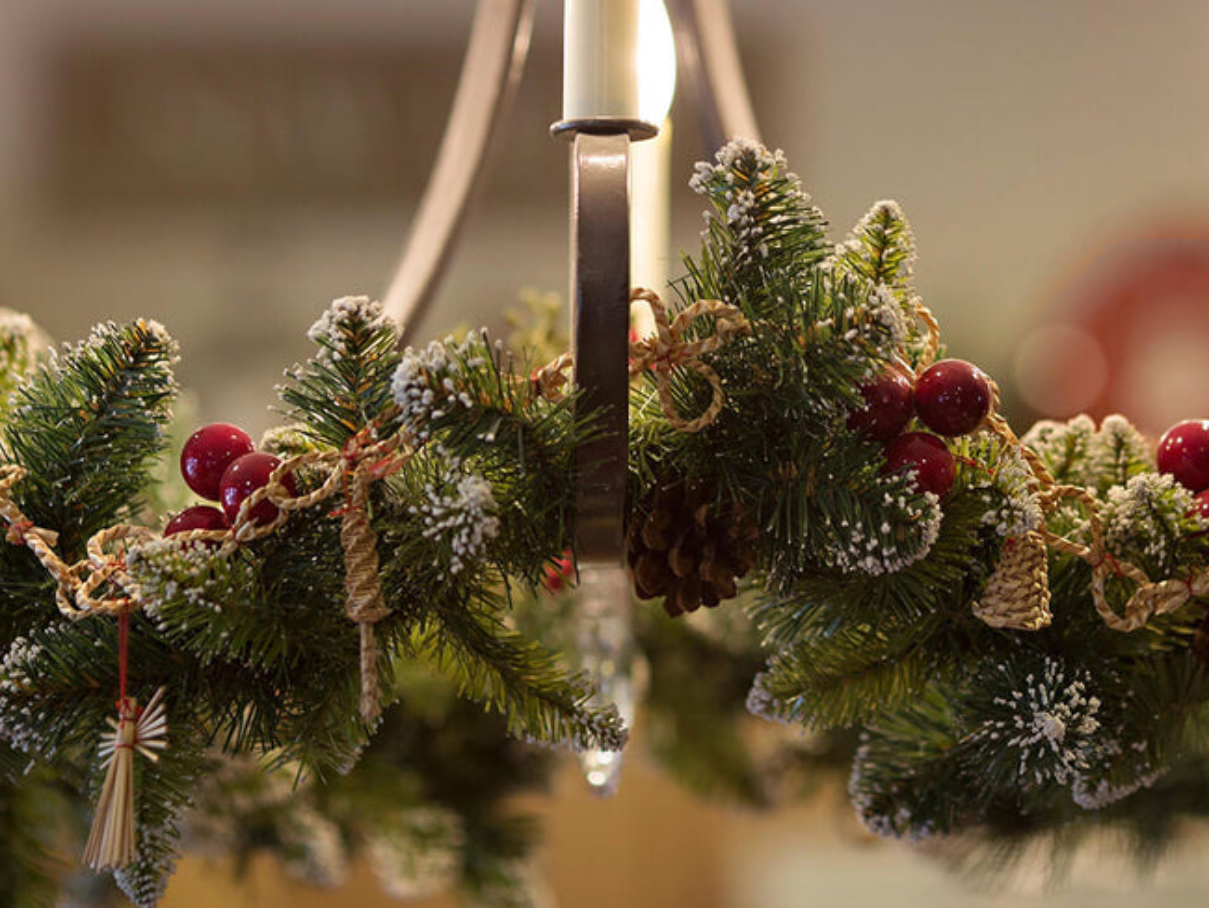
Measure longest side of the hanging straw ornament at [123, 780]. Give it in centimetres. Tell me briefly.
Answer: 6.3 cm or so.
